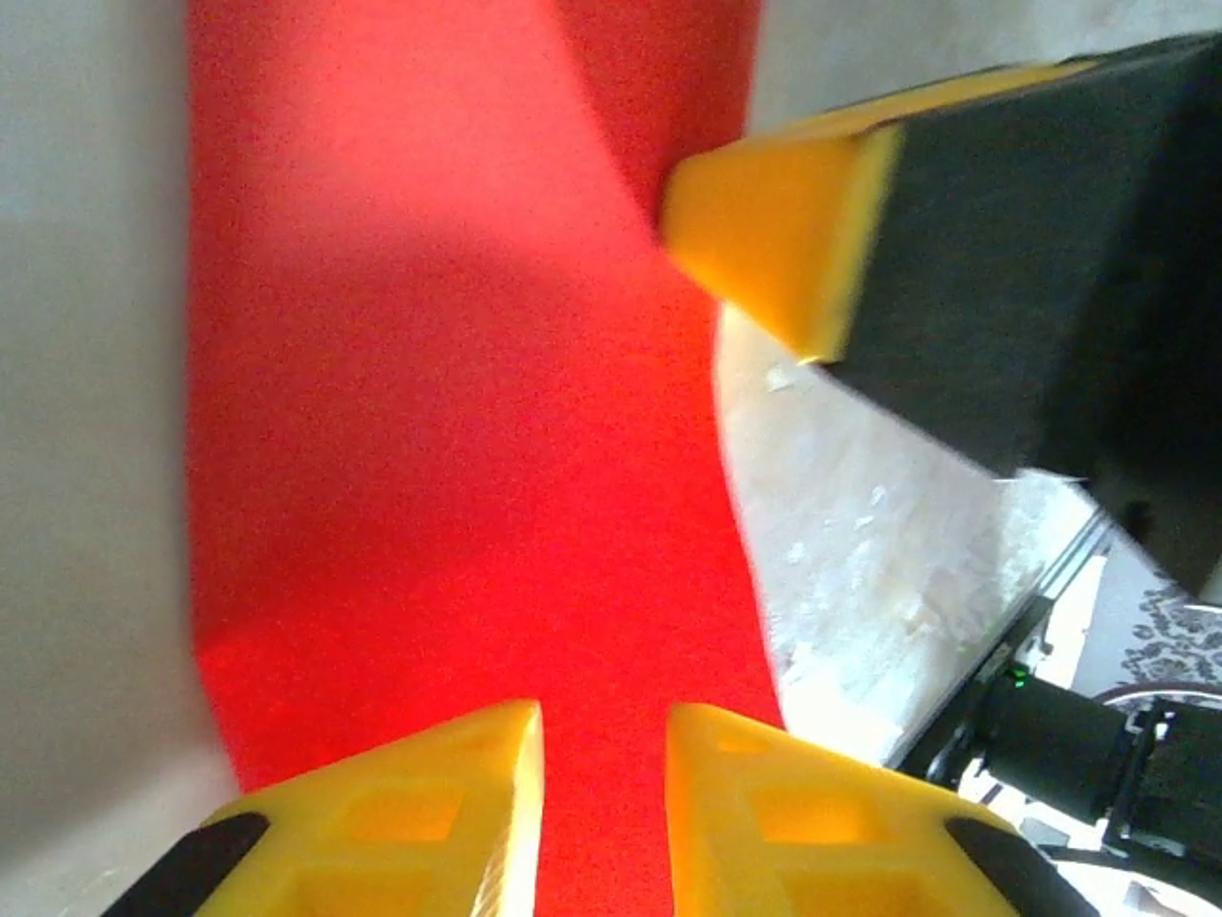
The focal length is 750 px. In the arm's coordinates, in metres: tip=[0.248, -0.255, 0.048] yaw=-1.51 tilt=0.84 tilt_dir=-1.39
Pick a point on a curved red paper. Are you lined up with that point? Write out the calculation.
Curved red paper: pixel (461, 507)
Where the gripper would land if it went straight down: (434, 630)
Offset right in the picture ~ 0.006 m
Offset up in the picture ~ 0.019 m
Picture right, in the arm's axes = (cos(yaw), sin(yaw)) = (cos(-1.51), sin(-1.51)) = (0.061, -0.998)
Picture up, in the arm's axes = (-sin(yaw), cos(yaw)) = (0.998, 0.061)
Move = offset right * picture right + offset up * picture up = 0.006 * (0.061, -0.998) + 0.019 * (0.998, 0.061) = (0.019, -0.005) m
Goal = tip + move = (0.248, -0.255) + (0.019, -0.005) = (0.267, -0.260) m
Distance to move = sqrt(0.019**2 + (-0.005)**2) = 0.01965 m
Lined up (within 0.02 m)? 0.01965 < 0.02, so yes
